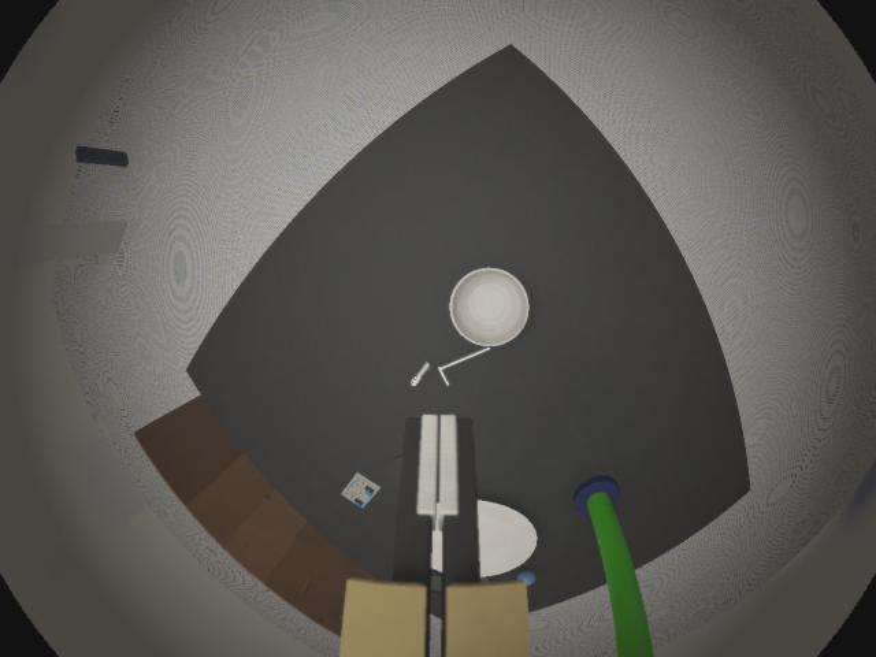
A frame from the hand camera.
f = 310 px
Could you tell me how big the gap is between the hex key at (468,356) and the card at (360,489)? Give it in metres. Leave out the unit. 0.260
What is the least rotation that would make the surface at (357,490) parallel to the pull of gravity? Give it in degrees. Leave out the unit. 90
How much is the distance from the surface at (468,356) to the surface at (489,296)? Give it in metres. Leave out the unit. 0.092
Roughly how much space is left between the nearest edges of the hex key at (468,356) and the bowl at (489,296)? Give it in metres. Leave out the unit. 0.022
